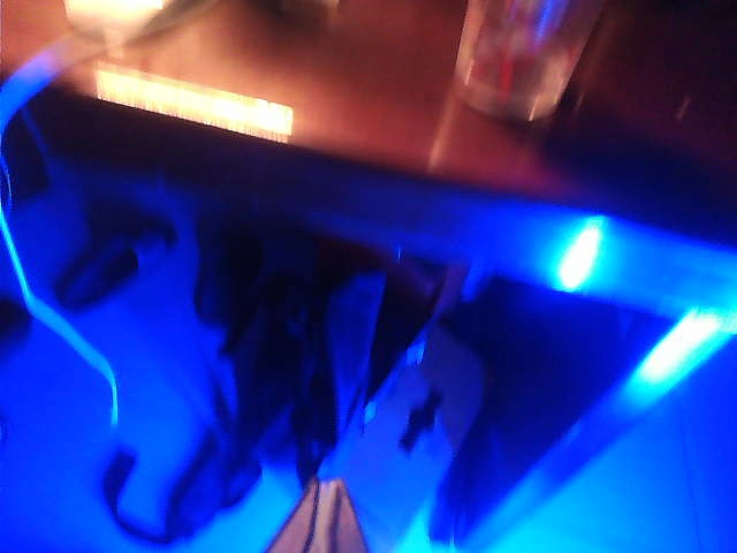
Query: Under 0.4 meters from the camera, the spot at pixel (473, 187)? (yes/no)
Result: yes
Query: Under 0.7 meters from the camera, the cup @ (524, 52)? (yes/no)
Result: yes
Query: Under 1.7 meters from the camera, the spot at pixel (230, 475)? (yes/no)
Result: yes
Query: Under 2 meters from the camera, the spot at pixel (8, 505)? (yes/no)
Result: yes
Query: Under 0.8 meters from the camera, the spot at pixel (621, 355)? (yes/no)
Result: yes
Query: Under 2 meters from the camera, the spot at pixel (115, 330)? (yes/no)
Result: yes
